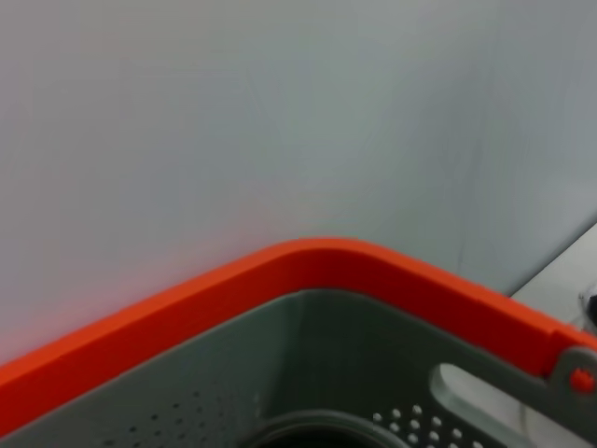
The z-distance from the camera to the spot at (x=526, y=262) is 526 millimetres.
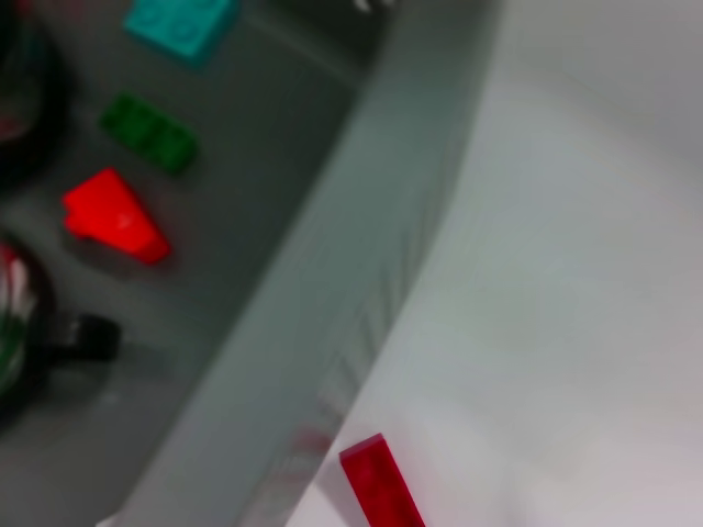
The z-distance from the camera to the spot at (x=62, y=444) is 219 millimetres.
